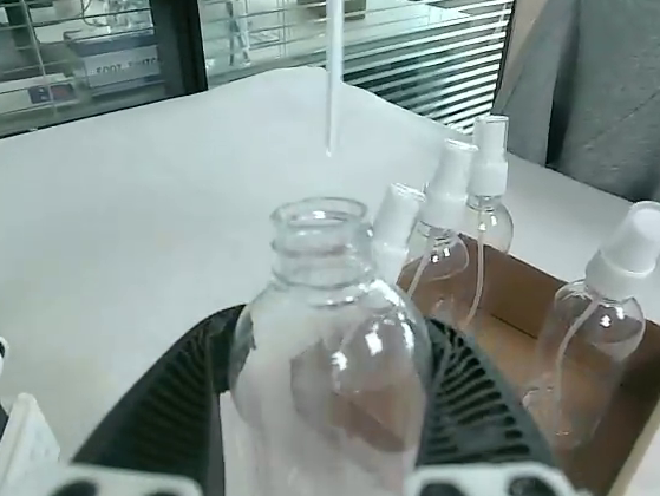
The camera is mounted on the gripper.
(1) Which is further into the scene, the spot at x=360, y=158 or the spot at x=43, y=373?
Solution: In this photo, of the spot at x=360, y=158 and the spot at x=43, y=373, the more distant one is the spot at x=360, y=158.
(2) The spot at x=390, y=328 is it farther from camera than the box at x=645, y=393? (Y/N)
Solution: N.
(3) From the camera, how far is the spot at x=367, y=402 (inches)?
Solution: The distance between the lens and the spot at x=367, y=402 is 4.3 in.
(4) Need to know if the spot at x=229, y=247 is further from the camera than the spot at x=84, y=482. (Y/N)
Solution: Y.
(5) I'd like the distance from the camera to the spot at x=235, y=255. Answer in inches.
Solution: The distance between the lens and the spot at x=235, y=255 is 18.5 in.
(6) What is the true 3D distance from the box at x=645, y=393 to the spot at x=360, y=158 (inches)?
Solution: The direct distance between the box at x=645, y=393 and the spot at x=360, y=158 works out to 15.2 in.
